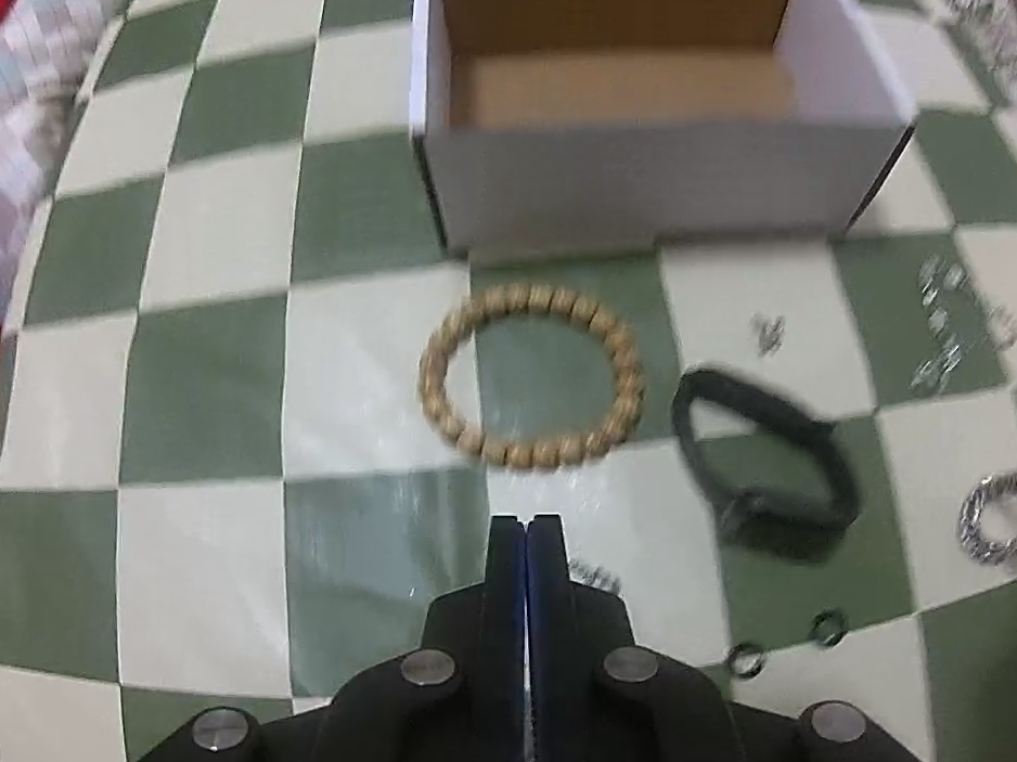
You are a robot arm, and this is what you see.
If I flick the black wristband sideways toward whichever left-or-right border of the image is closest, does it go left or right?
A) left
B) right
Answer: B
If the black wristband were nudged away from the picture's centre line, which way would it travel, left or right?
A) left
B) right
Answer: B
